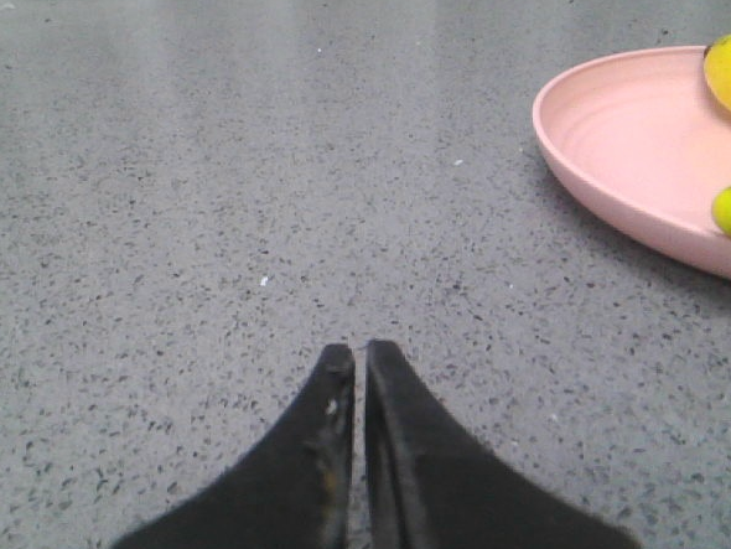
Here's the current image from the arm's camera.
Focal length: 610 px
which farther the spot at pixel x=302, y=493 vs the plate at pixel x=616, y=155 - the plate at pixel x=616, y=155
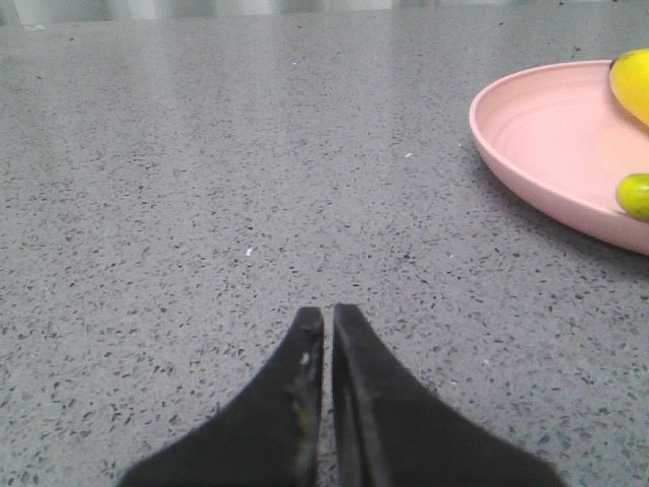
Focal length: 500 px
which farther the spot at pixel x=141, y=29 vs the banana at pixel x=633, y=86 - the spot at pixel x=141, y=29
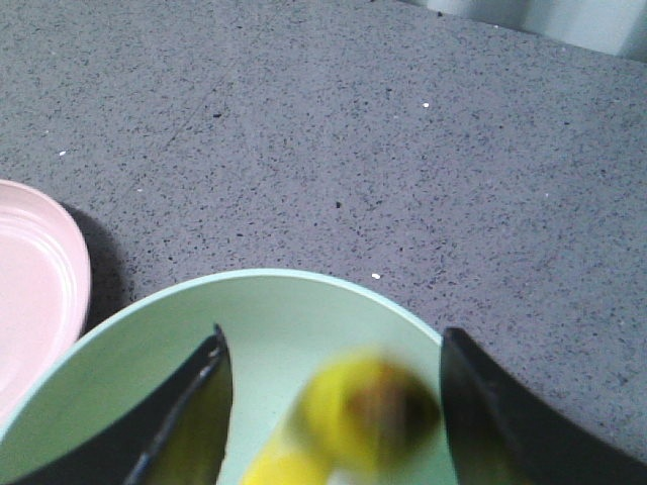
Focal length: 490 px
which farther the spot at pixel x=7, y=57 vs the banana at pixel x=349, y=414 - the spot at pixel x=7, y=57
